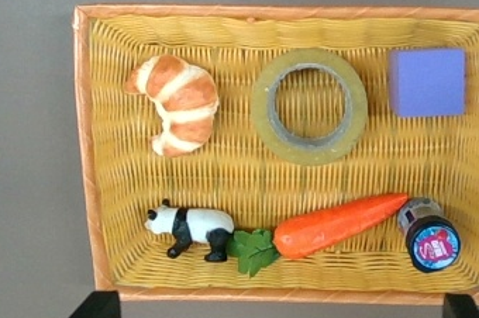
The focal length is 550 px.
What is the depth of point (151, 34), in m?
0.536
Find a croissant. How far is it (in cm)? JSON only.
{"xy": [178, 86], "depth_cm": 51.4}
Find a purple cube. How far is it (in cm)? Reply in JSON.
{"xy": [426, 75], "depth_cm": 49.8}
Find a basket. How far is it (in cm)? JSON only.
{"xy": [447, 159], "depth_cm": 56.8}
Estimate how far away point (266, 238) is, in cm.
55.4
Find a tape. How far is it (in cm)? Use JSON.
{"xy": [300, 149], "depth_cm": 52.3}
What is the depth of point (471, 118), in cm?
54.2
